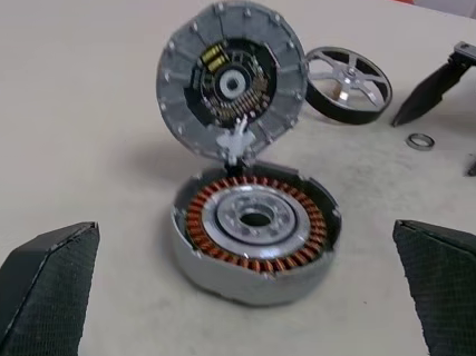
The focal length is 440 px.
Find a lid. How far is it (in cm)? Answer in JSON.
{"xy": [231, 88], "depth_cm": 22.5}
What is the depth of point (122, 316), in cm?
20.0
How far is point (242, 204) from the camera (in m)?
0.22
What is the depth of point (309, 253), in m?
0.20
